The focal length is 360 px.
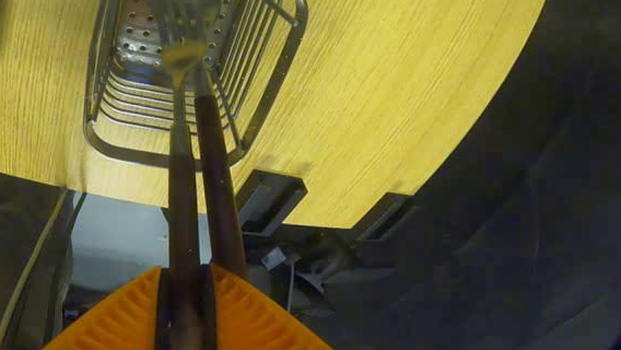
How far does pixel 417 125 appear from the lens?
339 mm

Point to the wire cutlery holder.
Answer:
(138,47)

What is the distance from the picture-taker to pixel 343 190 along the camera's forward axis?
0.38m

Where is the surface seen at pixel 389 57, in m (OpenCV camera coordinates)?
(0.069, -0.102, 0.270)

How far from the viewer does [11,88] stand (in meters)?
0.18

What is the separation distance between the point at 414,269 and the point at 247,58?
28.92 inches

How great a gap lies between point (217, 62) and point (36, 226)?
1.408 ft

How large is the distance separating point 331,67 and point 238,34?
0.08m

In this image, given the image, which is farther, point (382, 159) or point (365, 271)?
point (365, 271)

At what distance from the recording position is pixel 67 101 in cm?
20.6

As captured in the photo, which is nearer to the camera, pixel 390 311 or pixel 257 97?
pixel 257 97

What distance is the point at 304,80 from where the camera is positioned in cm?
26.0

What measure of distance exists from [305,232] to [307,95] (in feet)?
1.86

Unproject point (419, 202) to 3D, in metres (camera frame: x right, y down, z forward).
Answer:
(0.138, 0.042, 0.434)

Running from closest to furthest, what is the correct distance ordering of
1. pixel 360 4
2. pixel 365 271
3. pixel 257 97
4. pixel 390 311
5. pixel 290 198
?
pixel 360 4, pixel 257 97, pixel 290 198, pixel 365 271, pixel 390 311

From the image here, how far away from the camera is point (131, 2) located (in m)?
0.17

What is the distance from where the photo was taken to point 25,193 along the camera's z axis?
0.44 meters

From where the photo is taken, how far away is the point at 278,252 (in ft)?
2.44
